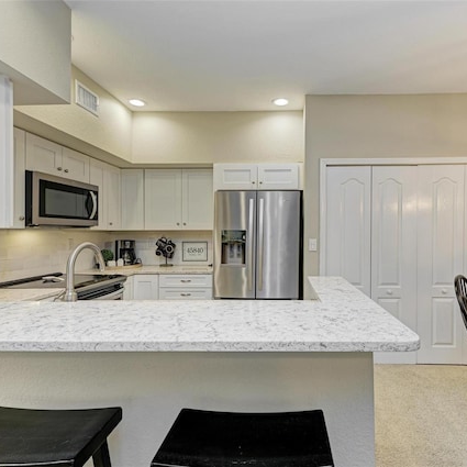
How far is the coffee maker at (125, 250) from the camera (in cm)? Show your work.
Edge pixels: (125, 239), (125, 265)
Real span ≈ 31.3 cm
Span in the image = 265 − 239 = 26 px
Focal length ≈ 350 px
Depth = focal length × real span ÷ span in the image = 350 × 31.3 ÷ 26 = 421.3 cm
